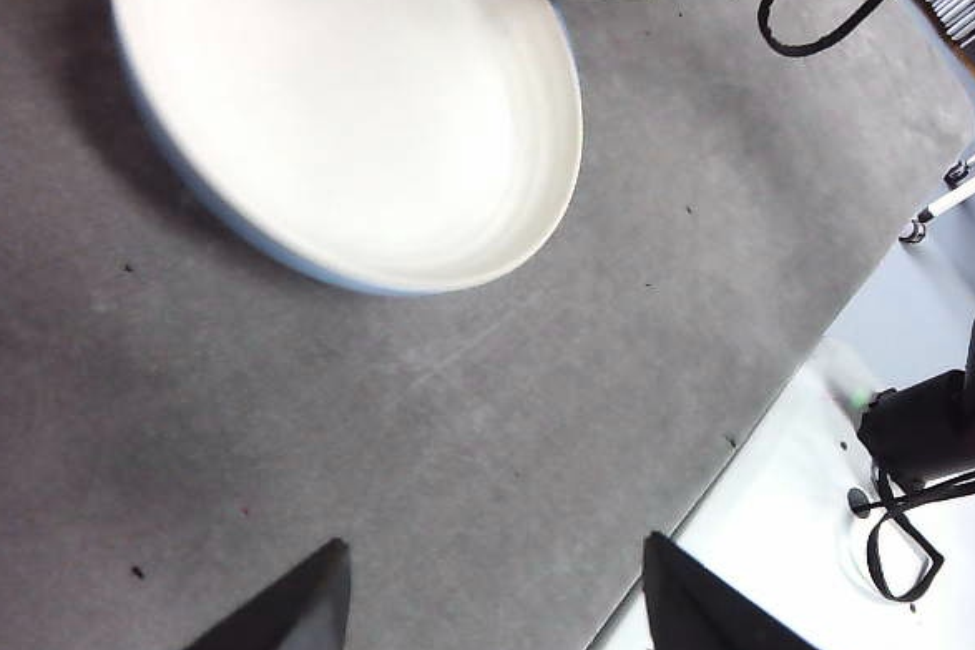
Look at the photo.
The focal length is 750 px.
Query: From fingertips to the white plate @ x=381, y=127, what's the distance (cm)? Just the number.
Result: 31.0
